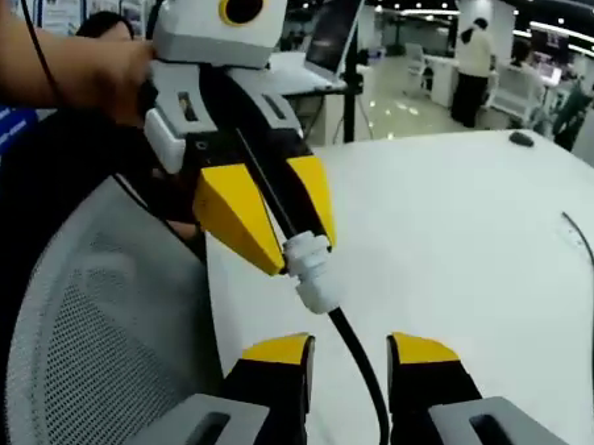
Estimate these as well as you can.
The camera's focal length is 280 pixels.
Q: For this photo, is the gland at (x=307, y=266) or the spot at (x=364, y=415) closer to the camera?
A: Going with the gland at (x=307, y=266).
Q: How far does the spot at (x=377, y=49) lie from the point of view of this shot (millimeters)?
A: Roughly 4756mm from the viewpoint.
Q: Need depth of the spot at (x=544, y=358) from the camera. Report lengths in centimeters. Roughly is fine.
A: It's 19cm away.
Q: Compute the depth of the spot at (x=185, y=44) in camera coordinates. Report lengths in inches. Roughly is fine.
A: Estimated at 5in.
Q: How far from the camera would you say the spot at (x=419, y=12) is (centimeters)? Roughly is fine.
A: Around 440cm.
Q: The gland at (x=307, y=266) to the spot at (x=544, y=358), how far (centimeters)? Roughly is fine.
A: Roughly 32cm.
